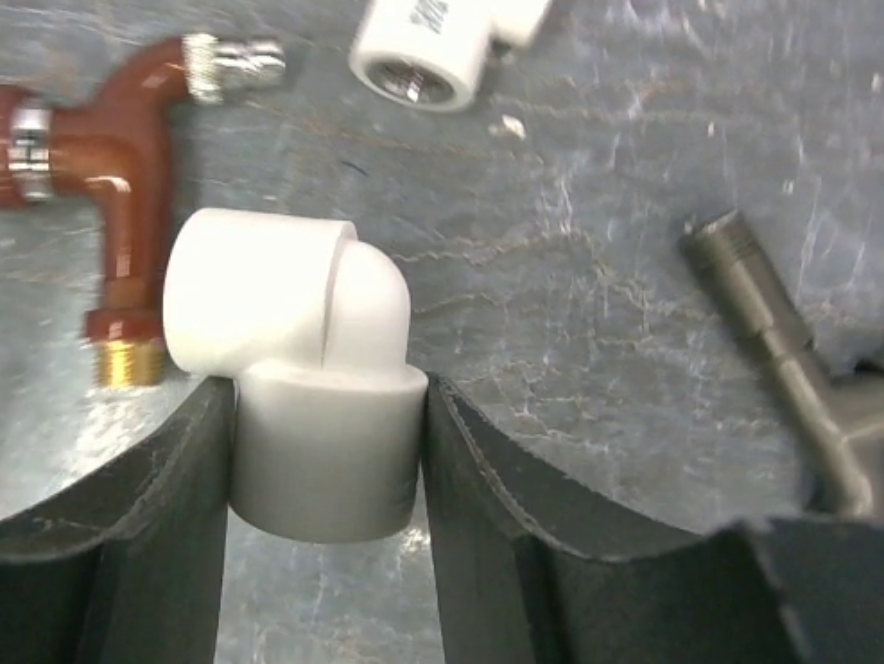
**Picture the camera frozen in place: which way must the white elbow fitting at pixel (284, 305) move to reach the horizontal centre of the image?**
Right.

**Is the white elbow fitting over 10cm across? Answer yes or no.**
No.

